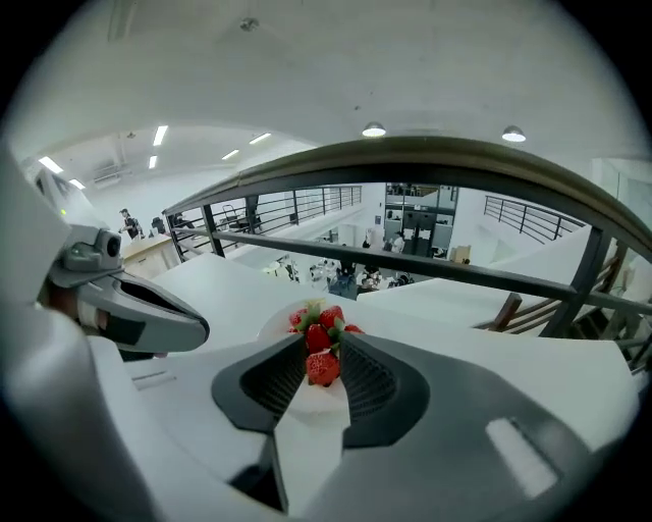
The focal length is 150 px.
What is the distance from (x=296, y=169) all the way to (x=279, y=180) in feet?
0.221

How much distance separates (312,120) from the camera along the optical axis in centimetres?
291.8

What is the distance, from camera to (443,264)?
0.266 m

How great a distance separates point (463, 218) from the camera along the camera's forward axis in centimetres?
529.8

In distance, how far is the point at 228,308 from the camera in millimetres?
247

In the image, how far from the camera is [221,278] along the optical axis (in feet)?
1.110

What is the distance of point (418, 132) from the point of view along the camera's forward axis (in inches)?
157.15

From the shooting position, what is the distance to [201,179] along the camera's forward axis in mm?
5106

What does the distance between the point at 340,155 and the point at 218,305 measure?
0.364 m

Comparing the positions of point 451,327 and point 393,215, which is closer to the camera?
point 451,327

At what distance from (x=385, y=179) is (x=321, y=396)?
32.2cm

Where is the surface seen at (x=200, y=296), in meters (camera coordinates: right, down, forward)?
(-0.273, 0.084, 0.279)

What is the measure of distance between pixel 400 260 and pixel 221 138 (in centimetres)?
665.6

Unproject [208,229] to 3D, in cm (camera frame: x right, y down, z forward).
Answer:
(-63.5, -15.3, 71.8)

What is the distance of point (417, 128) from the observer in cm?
384.0

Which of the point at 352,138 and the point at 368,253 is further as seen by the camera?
the point at 352,138

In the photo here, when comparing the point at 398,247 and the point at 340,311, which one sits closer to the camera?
the point at 340,311
